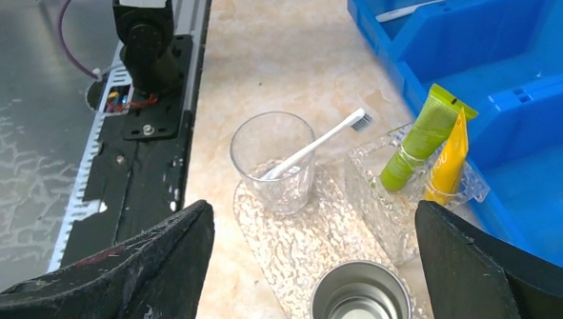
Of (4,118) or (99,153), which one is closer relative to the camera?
(99,153)

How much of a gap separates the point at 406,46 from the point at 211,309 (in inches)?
14.31

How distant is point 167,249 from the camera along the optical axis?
0.353ft

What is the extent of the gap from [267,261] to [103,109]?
324 mm

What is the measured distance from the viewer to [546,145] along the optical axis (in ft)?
1.467

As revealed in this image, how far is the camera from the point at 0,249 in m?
0.483

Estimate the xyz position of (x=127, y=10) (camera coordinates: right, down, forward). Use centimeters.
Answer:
(-16.7, -16.2, 46.5)

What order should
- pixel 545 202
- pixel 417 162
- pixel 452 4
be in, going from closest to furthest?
pixel 417 162 → pixel 545 202 → pixel 452 4

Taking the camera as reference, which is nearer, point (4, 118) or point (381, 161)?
point (381, 161)

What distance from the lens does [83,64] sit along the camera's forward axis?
25.60 inches

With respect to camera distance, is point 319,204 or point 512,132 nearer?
point 512,132

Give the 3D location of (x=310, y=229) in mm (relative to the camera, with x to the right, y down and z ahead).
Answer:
(32, 76, 447)

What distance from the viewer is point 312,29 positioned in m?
0.637

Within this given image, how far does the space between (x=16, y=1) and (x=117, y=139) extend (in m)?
0.417

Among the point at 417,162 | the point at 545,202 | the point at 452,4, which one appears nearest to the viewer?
the point at 417,162

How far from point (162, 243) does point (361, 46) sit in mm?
550

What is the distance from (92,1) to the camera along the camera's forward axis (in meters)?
0.737

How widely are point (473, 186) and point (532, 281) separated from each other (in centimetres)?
32.6

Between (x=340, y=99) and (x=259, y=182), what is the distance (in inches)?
8.24

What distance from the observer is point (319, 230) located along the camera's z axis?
17.55 inches

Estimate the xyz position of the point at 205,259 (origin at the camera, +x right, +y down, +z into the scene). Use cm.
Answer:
(-2.5, 3.3, 14.1)

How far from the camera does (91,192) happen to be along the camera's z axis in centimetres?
51.0

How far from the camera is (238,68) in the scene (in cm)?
60.8
